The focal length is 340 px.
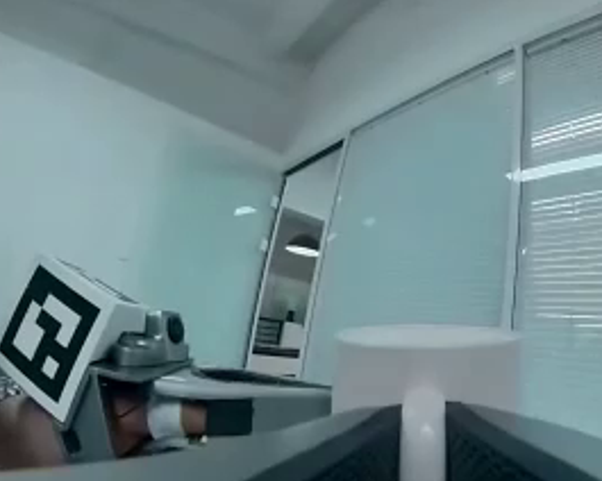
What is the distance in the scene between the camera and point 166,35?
2.96 metres

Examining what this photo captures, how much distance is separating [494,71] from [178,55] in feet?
9.06

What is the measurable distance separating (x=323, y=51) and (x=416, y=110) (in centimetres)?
201.2

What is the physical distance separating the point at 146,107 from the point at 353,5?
6.154ft

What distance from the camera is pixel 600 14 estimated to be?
76.9cm

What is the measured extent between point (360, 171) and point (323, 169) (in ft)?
2.23

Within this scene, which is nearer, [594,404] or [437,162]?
[594,404]

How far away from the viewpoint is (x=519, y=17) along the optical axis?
112.5cm

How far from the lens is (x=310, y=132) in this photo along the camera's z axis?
2730 mm

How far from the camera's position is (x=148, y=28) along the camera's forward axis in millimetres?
2922

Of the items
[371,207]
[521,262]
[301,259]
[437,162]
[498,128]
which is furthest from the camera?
[301,259]

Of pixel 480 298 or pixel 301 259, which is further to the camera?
pixel 301 259

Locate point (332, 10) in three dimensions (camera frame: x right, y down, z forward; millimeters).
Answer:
(146, -1957, 2679)

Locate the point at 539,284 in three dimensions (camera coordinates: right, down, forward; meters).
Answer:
(0.646, 0.127, 0.785)

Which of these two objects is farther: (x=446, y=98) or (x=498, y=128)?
(x=446, y=98)

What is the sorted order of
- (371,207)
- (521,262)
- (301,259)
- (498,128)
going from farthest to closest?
(301,259) → (371,207) → (498,128) → (521,262)

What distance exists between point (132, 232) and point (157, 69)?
4.506 feet

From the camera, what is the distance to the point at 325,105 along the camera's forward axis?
8.616 ft

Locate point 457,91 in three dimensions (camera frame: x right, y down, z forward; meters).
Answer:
(0.653, -0.679, 1.344)

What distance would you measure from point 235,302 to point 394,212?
6.123ft

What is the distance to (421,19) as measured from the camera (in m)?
1.83

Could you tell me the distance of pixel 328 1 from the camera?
8.329 feet

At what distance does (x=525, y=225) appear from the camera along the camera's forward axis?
2.864ft
